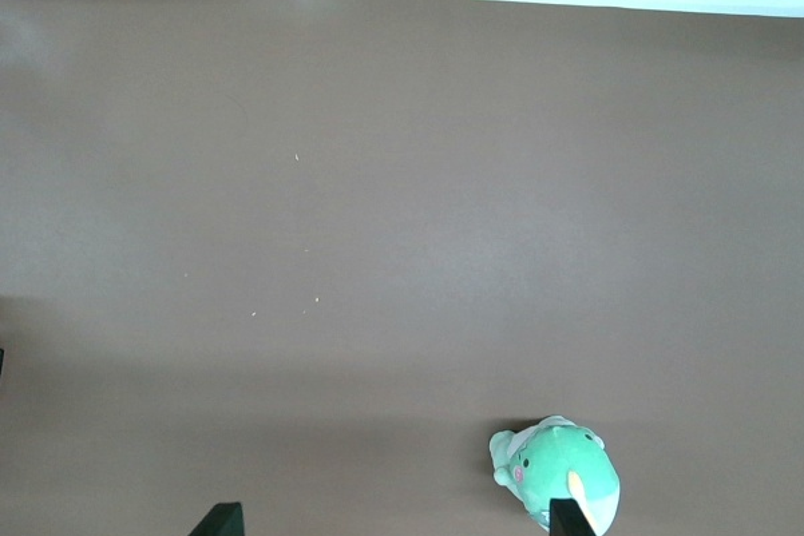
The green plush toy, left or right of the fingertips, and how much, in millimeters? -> right: 134
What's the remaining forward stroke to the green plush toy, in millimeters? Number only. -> 319
